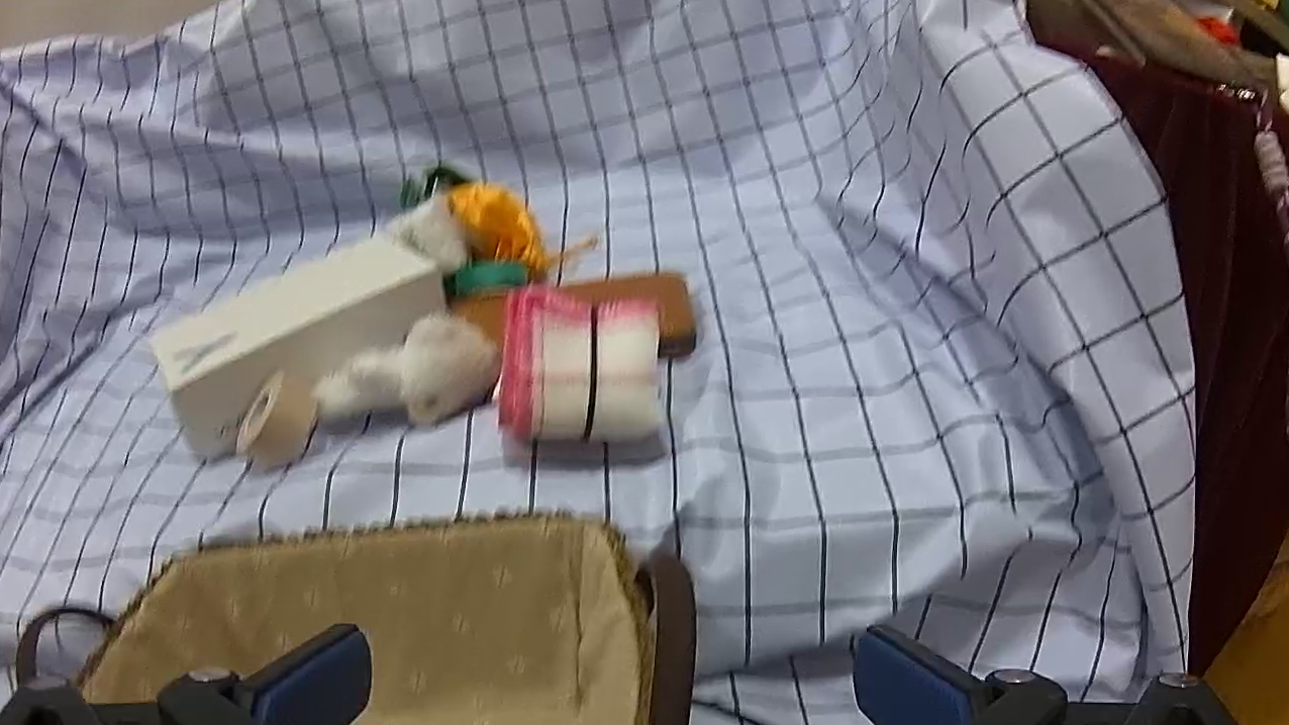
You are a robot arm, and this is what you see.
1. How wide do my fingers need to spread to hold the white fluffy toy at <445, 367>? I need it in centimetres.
I'd put it at 4.7 cm.
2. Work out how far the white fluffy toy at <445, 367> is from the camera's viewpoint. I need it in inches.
Roughly 15.0 in.
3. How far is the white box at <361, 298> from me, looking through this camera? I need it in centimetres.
The white box at <361, 298> sits about 43.2 cm away.
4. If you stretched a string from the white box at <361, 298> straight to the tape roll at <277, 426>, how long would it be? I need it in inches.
I get 3.9 in.
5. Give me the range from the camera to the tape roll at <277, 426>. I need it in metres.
Close to 0.376 m.
